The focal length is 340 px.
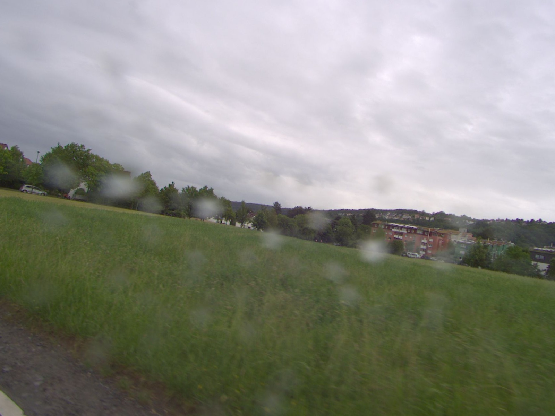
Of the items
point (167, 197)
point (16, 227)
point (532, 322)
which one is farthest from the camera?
point (167, 197)

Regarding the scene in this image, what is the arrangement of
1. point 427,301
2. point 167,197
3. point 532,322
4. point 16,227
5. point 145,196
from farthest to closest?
1. point 167,197
2. point 145,196
3. point 16,227
4. point 427,301
5. point 532,322

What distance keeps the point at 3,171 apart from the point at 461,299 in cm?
8238

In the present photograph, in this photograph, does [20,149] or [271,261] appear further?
[20,149]

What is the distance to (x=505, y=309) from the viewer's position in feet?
21.7

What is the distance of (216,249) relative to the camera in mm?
10637

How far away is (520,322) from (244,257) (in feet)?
22.4

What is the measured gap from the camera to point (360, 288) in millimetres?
7534

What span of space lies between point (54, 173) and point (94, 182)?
658 cm

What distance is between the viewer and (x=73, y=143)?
68879 mm

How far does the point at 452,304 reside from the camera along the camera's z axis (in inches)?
279

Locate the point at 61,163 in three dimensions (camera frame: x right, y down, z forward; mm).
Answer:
(-39667, -7803, 64475)

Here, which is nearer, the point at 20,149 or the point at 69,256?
the point at 69,256

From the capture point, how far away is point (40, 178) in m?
63.2

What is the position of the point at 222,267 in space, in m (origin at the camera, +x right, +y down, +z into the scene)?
(-1.23, 1.29, 7.73)

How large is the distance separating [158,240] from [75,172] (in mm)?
66091

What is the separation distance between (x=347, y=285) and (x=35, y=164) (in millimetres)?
72600

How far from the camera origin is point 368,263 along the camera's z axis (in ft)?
58.8

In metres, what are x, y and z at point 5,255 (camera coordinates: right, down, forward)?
(-4.53, 0.77, 5.82)

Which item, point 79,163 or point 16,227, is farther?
point 79,163

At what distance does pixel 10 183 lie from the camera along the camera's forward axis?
76.6 m

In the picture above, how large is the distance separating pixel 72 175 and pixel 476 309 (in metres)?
84.4

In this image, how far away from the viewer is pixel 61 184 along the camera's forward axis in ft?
215
